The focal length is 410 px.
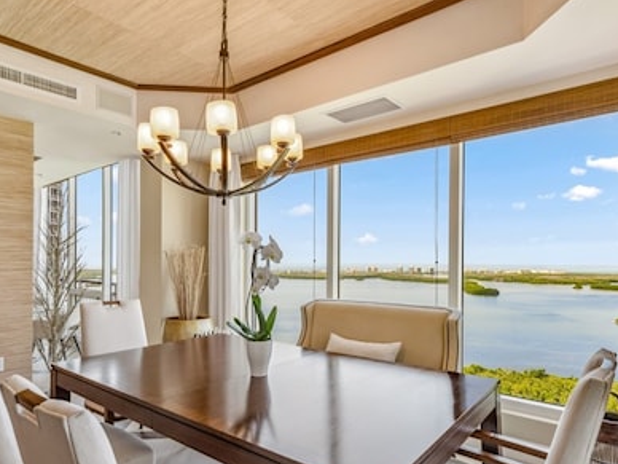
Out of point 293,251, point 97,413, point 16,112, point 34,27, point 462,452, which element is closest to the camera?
point 462,452

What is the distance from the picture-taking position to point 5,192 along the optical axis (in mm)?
3373

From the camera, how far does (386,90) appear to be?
9.16 ft

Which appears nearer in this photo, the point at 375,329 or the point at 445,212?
the point at 375,329

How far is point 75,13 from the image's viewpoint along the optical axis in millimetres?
2594

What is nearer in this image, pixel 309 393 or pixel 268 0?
pixel 309 393

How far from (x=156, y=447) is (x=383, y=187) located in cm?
261

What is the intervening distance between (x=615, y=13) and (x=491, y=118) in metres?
0.96

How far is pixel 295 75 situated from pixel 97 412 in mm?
2639

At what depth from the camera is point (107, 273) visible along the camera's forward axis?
5.21 m

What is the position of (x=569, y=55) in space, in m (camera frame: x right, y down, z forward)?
(1.43, -0.96, 2.28)

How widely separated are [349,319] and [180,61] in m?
2.28

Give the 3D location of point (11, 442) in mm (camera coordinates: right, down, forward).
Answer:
(-941, 672, 1284)

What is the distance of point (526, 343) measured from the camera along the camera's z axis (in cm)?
274

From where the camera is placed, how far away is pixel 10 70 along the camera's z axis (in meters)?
2.92

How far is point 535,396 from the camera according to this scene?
2662mm

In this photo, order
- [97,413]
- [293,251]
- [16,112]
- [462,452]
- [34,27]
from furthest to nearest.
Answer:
[293,251] → [16,112] → [34,27] → [97,413] → [462,452]

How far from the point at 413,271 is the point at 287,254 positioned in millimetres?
1396

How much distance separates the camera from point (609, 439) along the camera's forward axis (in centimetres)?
186

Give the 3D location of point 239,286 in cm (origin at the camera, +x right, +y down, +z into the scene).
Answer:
(-72, 58, 429)

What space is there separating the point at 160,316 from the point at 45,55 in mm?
2386

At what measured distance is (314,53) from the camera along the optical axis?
3.07 m
